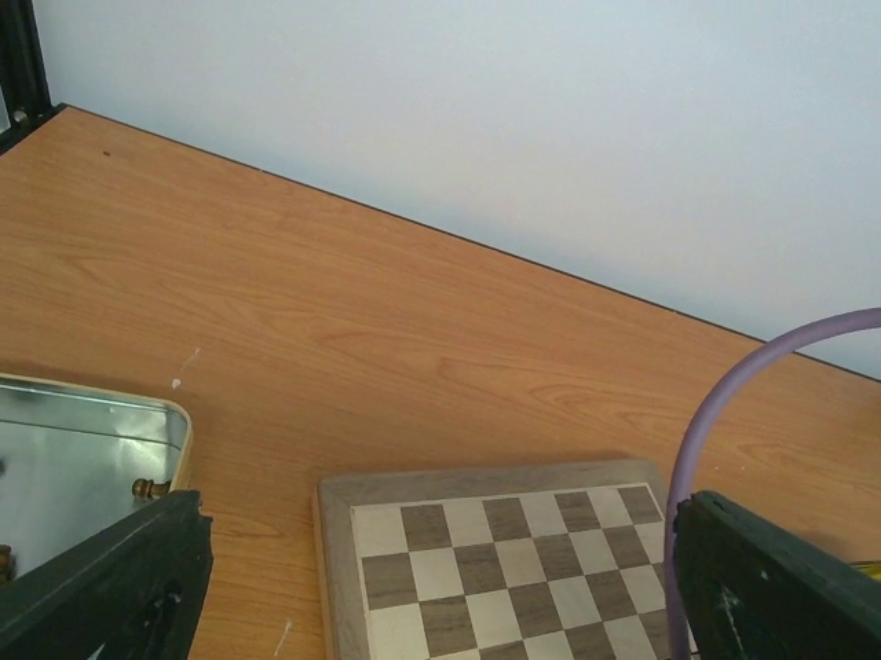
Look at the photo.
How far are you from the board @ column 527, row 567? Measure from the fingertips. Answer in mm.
294

